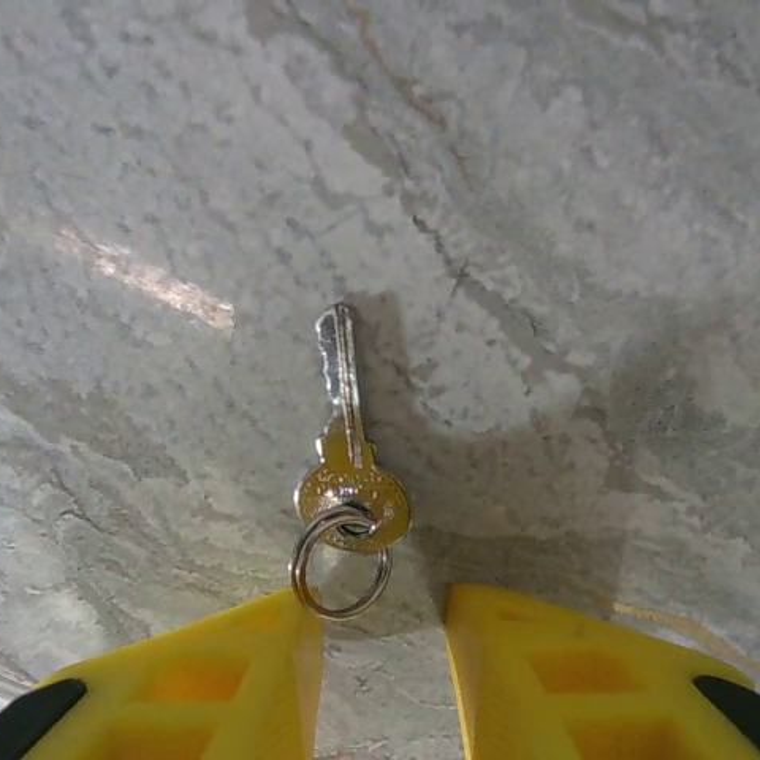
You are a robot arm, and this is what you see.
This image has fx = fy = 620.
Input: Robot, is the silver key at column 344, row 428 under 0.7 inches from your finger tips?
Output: no
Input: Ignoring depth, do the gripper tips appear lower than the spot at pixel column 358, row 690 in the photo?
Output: no
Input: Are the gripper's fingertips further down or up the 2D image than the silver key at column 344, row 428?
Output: down
